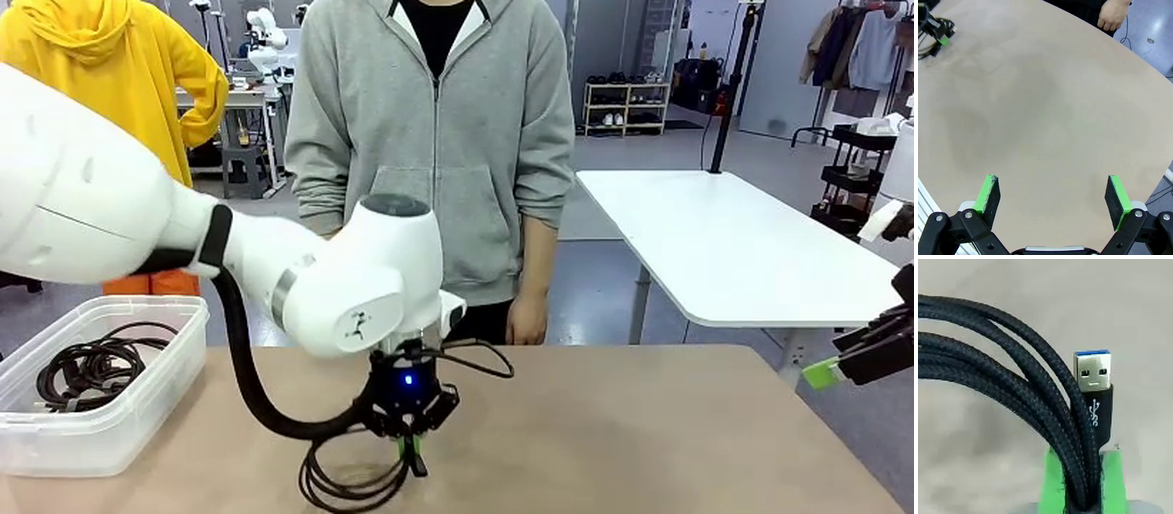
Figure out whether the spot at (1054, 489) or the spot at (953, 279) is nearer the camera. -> the spot at (1054, 489)
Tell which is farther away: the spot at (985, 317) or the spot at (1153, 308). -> the spot at (1153, 308)
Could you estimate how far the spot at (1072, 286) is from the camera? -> 7.3 inches
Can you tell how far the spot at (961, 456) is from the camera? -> 8.5 inches
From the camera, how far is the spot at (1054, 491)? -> 4.9 inches
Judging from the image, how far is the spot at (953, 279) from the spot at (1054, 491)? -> 4.4 inches
